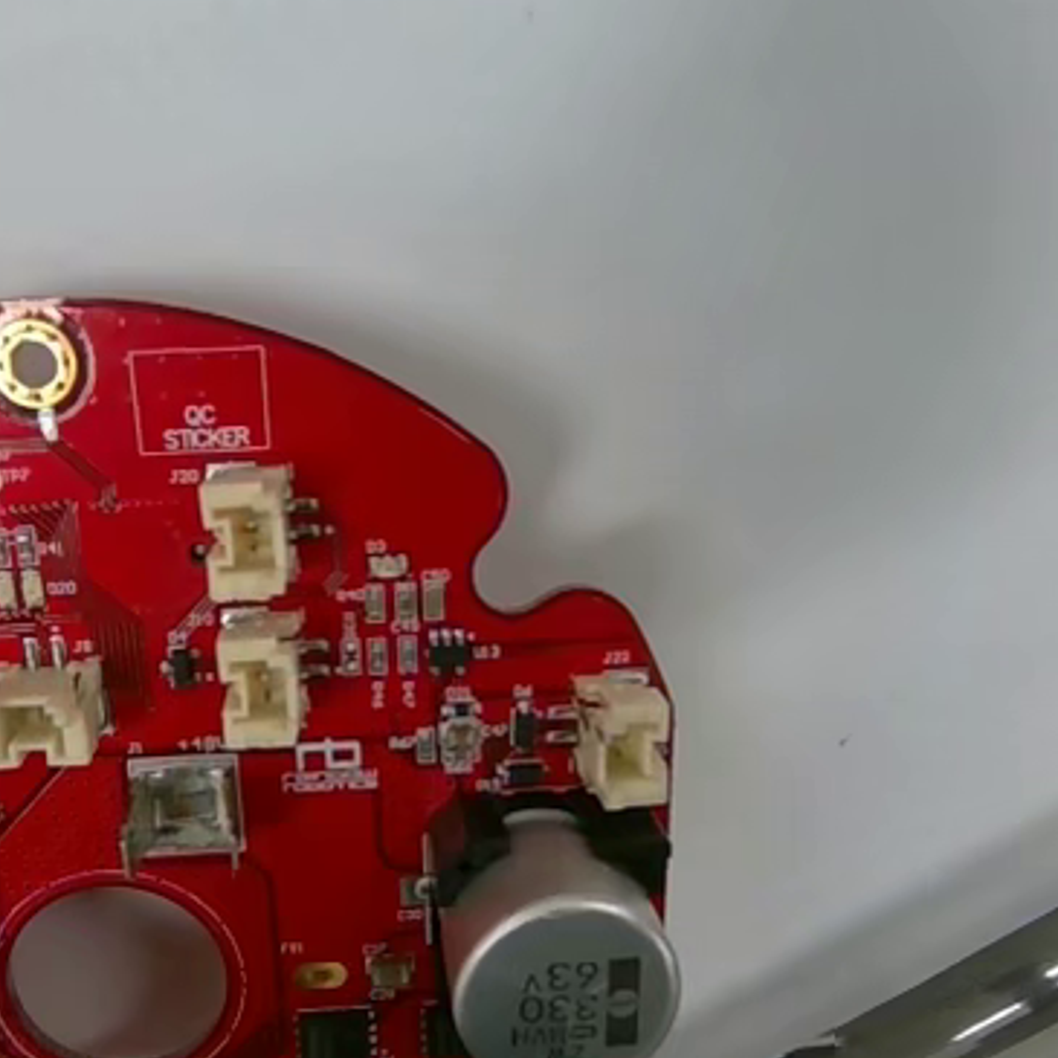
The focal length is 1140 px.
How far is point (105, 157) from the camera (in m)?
0.085
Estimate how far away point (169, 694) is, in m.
0.088
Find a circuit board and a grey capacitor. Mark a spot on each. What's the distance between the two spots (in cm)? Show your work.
Circuit board: at (244, 642), depth ≈ 8.4 cm
Grey capacitor: at (549, 957), depth ≈ 8.6 cm
Gap across the image ≈ 3.3 cm
Depth gap = 8.6 - 8.4 = 0.2 cm
Straight-line distance = sqrt(gap across the image^2 + depth gap^2) = sqrt(3.3^2 + 0.2^2) = 3.3 cm
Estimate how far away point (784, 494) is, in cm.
10.1
